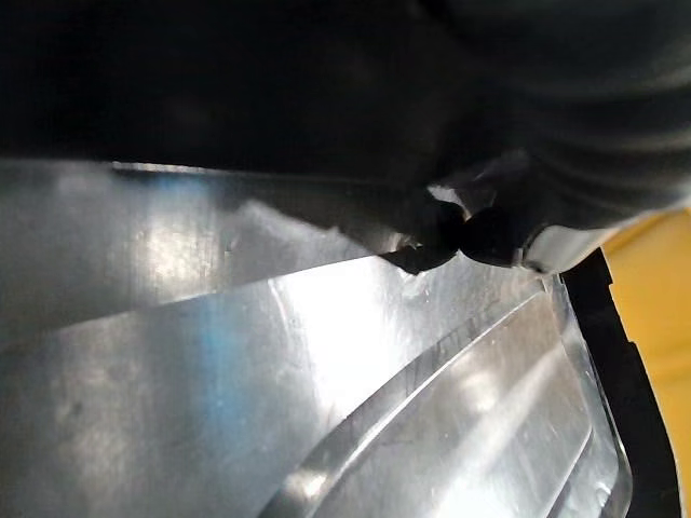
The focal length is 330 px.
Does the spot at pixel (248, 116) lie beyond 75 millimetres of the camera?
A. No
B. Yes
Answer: A
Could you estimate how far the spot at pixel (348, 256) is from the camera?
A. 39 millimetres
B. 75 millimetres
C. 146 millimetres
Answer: B
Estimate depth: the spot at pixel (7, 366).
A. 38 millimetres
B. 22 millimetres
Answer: A
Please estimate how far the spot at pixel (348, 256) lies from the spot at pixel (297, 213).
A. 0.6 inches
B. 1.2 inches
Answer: A
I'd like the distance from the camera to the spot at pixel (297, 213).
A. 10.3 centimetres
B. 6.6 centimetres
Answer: B
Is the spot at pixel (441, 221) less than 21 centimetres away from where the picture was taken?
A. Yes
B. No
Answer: A
